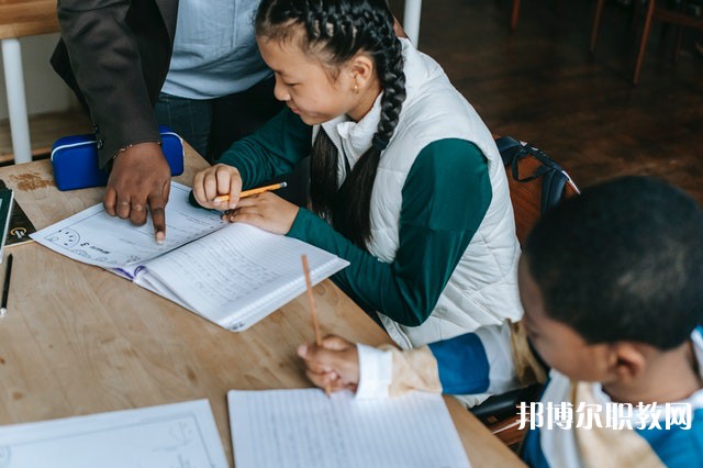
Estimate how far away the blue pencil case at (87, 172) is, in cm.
165.3
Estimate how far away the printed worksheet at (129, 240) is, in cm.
151.3
